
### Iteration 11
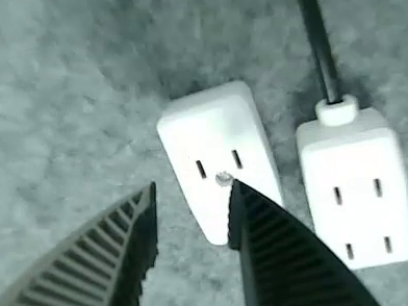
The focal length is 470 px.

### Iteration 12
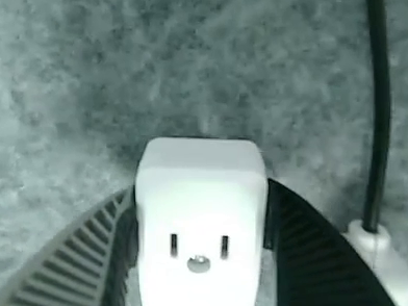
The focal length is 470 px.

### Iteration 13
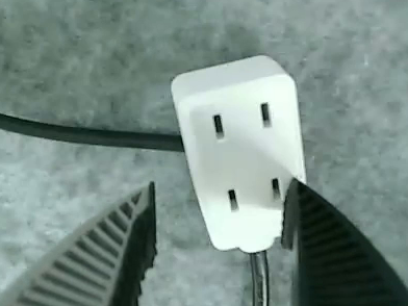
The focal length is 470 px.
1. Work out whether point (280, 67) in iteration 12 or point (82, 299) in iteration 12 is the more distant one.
Point (280, 67) in iteration 12 sits farther back.
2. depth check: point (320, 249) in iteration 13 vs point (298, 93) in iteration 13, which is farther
I think point (298, 93) in iteration 13.
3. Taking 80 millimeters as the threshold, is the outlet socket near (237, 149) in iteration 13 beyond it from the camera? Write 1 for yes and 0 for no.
1
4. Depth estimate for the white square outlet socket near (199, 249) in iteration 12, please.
Around 116 millimeters.
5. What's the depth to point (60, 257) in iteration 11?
Around 97 millimeters.
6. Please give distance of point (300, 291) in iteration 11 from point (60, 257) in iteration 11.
It's about 47 millimeters.
